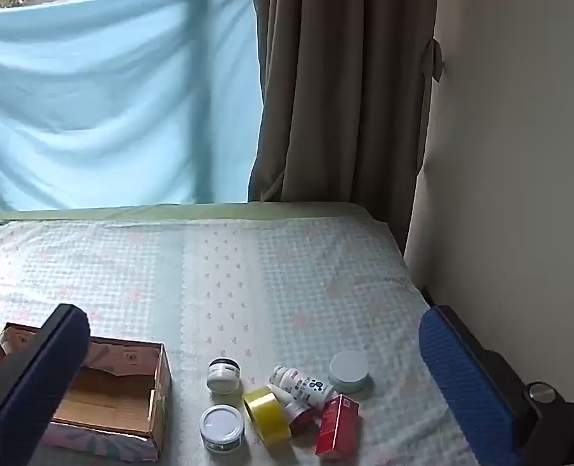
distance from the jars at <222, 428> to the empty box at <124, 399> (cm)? Around 19.6 cm, point to point.
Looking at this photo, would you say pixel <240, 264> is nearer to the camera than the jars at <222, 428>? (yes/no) no
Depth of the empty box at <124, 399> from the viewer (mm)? It's roughly 596 mm from the lens.
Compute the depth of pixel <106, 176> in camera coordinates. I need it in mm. Looks like 1194 mm.
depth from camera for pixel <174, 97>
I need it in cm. About 110.4 cm from the camera.
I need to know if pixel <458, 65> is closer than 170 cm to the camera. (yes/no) yes
